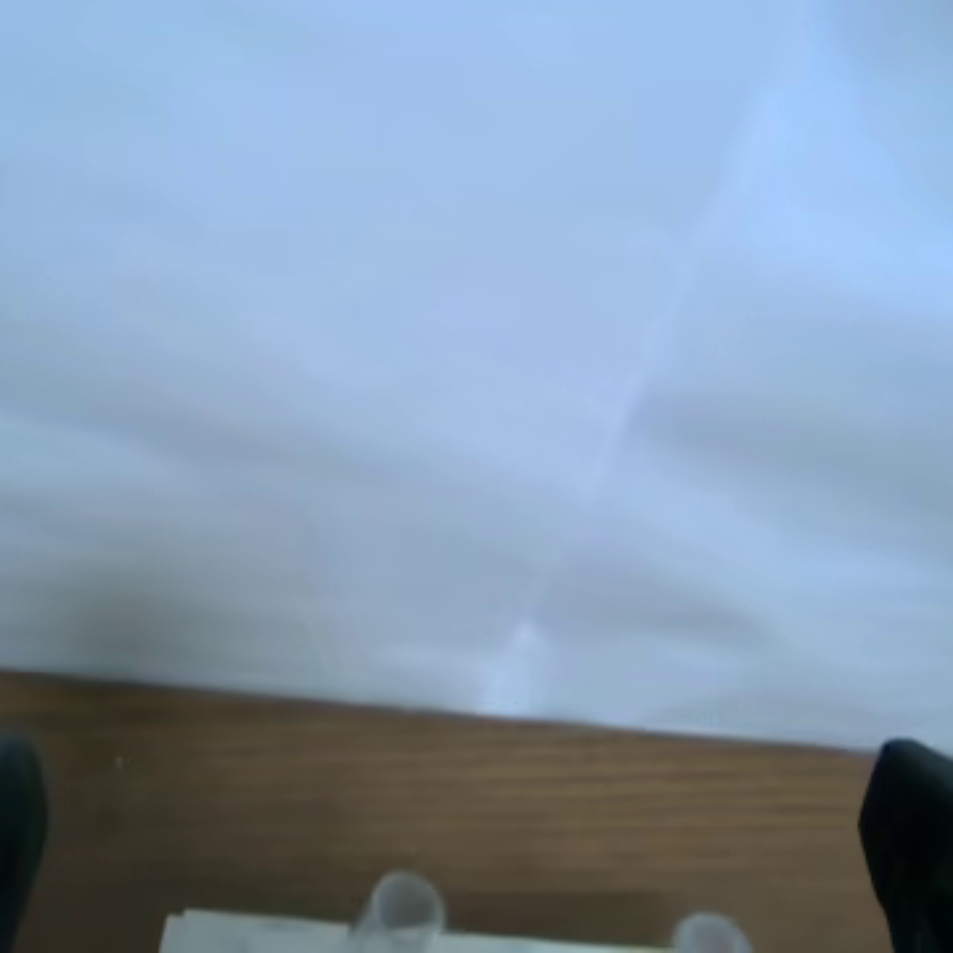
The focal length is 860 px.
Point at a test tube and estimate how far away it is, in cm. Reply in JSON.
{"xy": [403, 914], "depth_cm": 23.4}
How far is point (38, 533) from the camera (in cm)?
30.9
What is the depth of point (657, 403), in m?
0.289
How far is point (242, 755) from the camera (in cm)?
34.2
